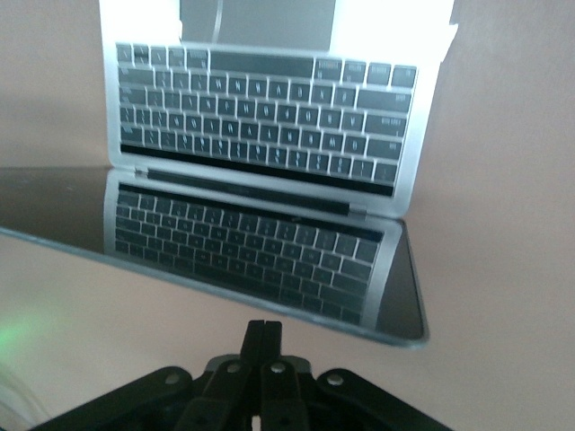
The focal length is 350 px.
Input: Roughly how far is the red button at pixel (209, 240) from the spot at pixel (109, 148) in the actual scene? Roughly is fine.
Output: I don't see the red button anywhere in the frame.
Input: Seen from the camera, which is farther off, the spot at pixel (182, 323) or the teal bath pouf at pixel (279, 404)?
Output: I don't see any teal bath pouf in this image.
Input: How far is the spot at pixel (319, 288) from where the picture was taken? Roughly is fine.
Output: 0.17 m.
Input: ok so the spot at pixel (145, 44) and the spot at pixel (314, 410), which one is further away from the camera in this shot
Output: The spot at pixel (145, 44) is more distant.
